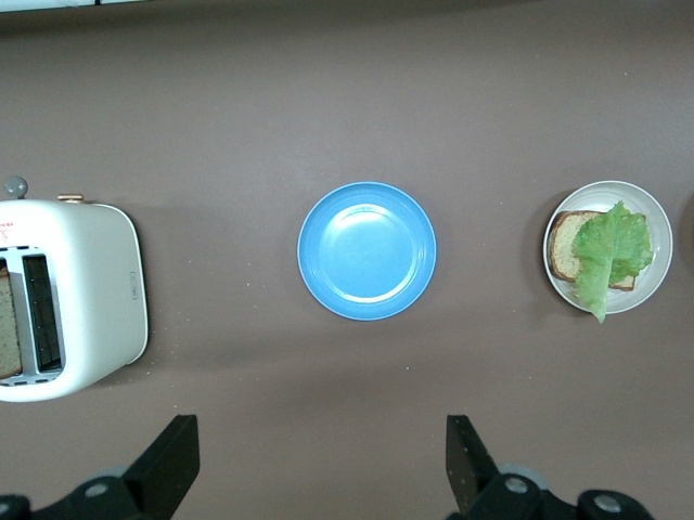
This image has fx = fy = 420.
Between the brown-crusted bread slice at (565,265) and the toaster at (73,306), what's the distance?
A. 1028 millimetres
B. 642 millimetres
C. 401 millimetres
D. 1645 millimetres
B.

What's the minimum gripper opening that fits around the blue plate?
A. 198 millimetres
B. 329 millimetres
C. 120 millimetres
A.

